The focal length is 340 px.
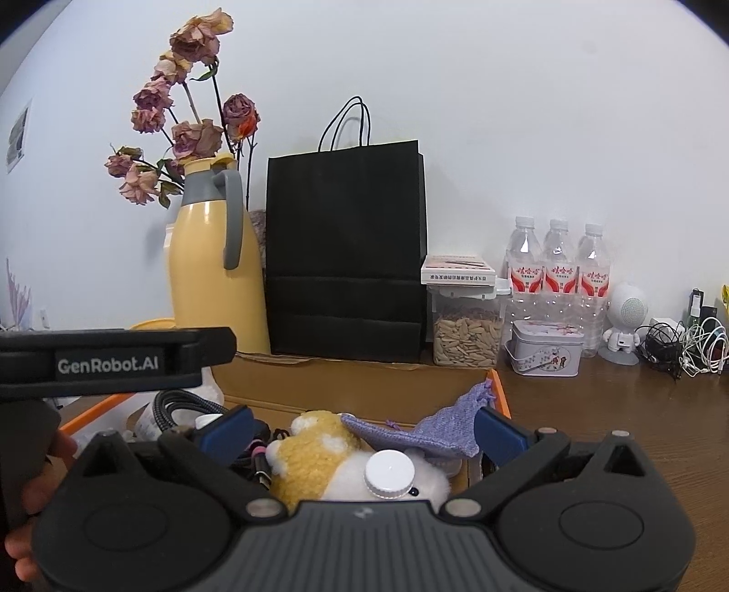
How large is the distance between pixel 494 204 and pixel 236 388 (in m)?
0.484

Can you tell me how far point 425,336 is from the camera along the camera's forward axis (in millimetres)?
511

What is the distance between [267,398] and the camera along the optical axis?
14.71 inches

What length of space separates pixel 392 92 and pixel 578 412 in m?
0.581

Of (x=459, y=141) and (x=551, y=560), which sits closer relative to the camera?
(x=551, y=560)

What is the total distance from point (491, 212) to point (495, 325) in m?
0.210

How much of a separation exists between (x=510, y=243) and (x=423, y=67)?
1.174 feet

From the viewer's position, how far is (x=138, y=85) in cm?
59.9

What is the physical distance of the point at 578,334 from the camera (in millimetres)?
420

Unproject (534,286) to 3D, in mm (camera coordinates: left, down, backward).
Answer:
(-266, -67, -484)

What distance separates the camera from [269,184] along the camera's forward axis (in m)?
0.498

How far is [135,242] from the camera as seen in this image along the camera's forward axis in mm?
735

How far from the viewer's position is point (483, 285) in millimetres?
411

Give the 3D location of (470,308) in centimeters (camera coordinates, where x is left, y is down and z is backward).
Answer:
(-14.4, -2.7, -44.9)

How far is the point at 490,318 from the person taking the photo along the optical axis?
1.452ft

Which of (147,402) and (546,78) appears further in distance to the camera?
(546,78)

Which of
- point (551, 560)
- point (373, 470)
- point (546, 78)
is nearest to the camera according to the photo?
point (551, 560)

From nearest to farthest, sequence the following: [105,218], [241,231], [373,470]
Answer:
[373,470], [241,231], [105,218]

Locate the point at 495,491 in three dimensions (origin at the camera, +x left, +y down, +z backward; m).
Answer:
(-0.027, 0.034, -0.061)

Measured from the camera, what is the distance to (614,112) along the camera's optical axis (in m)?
0.393

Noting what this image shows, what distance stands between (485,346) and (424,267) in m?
0.141

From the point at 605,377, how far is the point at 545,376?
0.107 metres

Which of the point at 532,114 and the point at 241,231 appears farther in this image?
the point at 532,114
